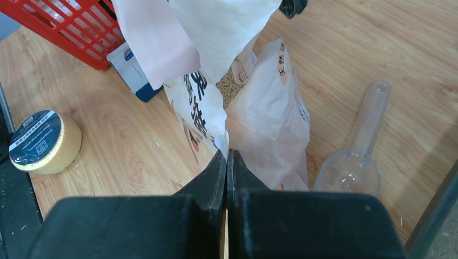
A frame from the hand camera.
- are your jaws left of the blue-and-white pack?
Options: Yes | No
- No
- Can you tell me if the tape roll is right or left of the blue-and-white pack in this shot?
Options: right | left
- left
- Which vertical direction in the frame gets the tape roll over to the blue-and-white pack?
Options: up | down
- up
